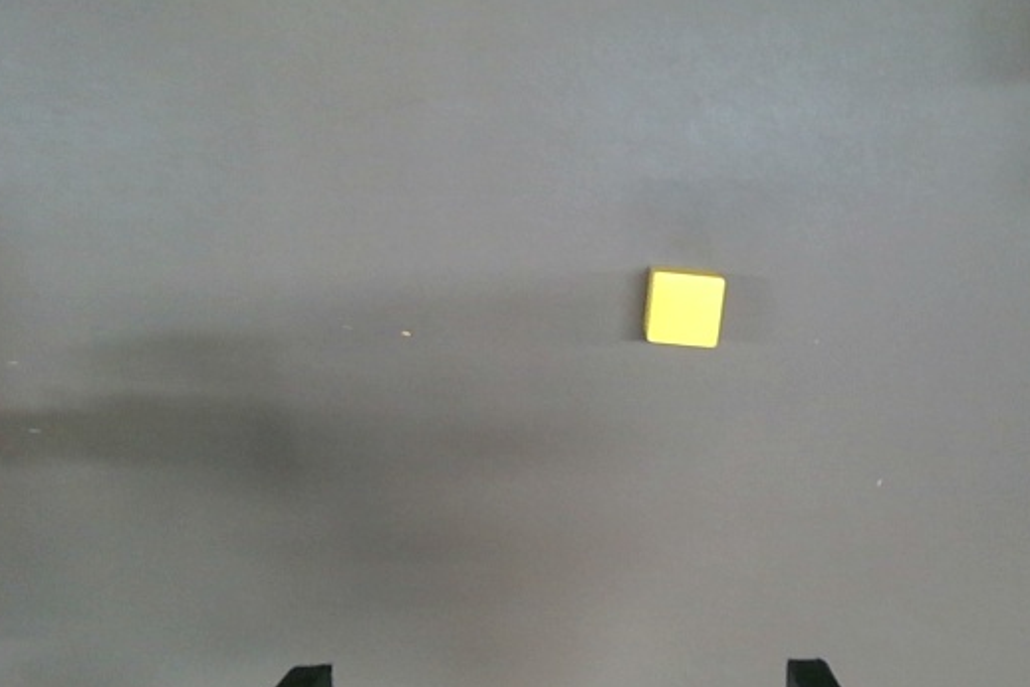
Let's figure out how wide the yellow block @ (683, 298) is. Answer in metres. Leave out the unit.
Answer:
0.05
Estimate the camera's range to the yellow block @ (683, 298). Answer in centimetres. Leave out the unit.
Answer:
54
